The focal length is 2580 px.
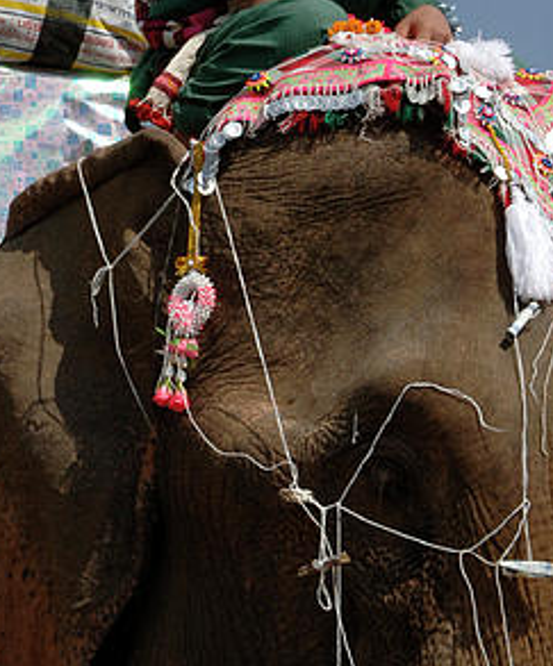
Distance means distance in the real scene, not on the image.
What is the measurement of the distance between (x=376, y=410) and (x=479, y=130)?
565 mm

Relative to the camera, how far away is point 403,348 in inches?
169

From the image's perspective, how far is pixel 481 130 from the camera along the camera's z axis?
14.8 ft

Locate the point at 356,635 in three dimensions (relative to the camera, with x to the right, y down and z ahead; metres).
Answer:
(0.13, 0.50, 4.27)

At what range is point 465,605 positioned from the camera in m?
4.13

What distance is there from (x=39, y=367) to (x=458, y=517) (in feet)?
3.26

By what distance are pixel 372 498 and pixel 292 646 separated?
0.31 metres

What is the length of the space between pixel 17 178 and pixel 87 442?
2.14 m

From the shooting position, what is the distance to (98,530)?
4.62 metres

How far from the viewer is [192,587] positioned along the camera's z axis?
456 cm

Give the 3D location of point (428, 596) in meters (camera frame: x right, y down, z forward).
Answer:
(0.25, 0.43, 4.16)

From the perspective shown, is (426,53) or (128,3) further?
(128,3)

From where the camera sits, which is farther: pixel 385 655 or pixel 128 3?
pixel 128 3

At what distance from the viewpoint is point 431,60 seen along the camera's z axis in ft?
15.0

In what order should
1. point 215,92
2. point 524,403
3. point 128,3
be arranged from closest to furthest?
point 524,403, point 215,92, point 128,3

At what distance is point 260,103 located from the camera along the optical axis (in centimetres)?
464

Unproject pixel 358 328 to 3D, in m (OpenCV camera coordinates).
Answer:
(0.14, -0.01, 4.42)

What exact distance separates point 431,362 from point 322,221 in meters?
0.41

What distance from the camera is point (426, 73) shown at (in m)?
4.53

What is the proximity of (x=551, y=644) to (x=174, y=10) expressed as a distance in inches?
74.8

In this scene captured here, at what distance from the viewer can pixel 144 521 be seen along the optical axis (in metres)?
4.61

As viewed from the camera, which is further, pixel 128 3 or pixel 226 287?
pixel 128 3

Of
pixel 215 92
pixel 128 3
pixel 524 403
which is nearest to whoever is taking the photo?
pixel 524 403
